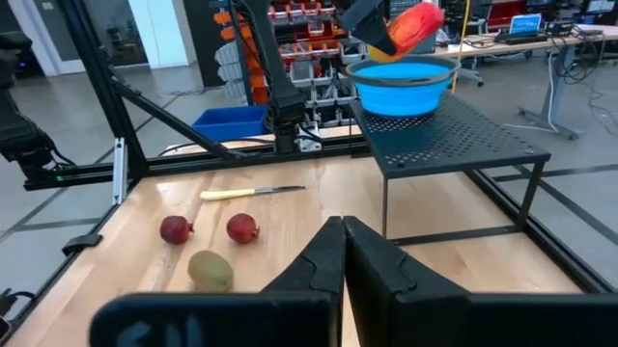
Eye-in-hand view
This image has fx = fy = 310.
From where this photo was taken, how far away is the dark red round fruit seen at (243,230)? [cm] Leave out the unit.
49.8
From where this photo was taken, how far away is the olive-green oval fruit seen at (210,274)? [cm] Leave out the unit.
41.1
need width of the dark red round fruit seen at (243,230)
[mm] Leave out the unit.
46
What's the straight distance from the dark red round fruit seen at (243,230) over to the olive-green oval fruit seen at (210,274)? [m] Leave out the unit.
0.101
